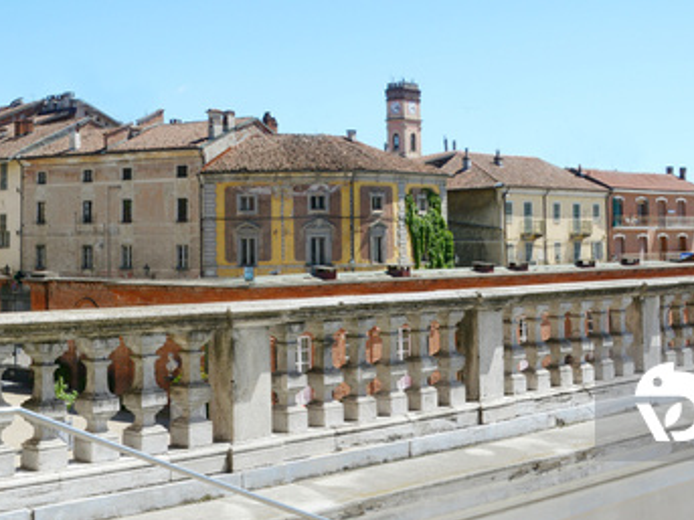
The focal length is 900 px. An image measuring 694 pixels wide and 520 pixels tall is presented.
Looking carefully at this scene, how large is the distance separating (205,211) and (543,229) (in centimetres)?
2843

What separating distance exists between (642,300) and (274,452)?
3.71 metres

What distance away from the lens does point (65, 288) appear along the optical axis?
33.0 meters

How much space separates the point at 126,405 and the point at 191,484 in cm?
48

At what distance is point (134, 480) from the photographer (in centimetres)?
399

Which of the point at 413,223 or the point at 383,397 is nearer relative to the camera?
the point at 383,397

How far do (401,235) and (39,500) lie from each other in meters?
47.6

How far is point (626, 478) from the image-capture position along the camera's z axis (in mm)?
5878

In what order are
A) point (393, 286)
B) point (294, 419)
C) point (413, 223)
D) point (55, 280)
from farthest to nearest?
point (413, 223), point (55, 280), point (393, 286), point (294, 419)

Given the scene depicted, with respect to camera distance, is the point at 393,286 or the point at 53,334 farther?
the point at 393,286

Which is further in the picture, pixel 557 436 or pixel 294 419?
pixel 557 436

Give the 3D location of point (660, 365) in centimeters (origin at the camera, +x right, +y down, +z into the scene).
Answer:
(244, 82, 726)

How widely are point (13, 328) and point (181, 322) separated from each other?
0.83 meters

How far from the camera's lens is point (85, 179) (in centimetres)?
5082

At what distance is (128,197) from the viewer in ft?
163

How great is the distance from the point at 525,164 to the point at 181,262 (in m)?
31.7

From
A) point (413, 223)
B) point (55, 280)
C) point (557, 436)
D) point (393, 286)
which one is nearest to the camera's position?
point (557, 436)

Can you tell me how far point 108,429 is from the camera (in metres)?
4.26

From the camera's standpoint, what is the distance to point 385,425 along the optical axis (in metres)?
5.13

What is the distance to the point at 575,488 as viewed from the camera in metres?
5.50

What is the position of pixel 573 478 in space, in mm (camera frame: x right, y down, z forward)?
(1328, 1288, 5456)

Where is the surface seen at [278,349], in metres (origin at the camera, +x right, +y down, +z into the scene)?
(-0.37, 0.47, 4.78)

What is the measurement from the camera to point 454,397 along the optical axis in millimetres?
5599
